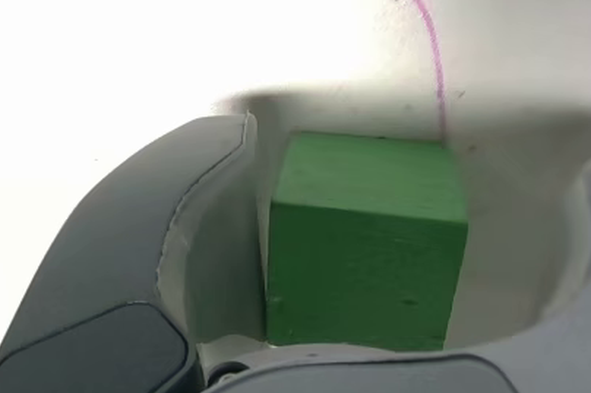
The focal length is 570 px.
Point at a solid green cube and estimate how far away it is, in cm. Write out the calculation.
Location: (369, 224)
Opposite edges: (270, 237), (464, 247)
Size in the image = √((464 − 270)² + (247 − 237)²) = 194 px
Physical size ≈ 3.9 cm
Distance = focal length × physical size / size in the image = 570 × 3.9 / 194 = 11.5 cm
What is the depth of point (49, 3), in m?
0.152
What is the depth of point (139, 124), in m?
0.163
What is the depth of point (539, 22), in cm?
12.9
